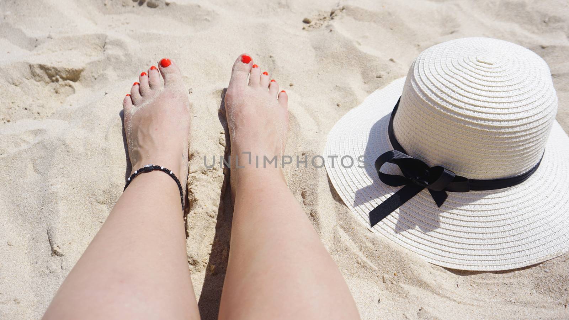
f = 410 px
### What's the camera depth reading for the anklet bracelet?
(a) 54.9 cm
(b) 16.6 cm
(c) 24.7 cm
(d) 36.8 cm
(a) 54.9 cm

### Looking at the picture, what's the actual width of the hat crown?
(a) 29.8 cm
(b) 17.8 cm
(b) 17.8 cm

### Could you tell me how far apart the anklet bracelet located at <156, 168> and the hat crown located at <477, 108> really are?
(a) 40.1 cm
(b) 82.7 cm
(a) 40.1 cm

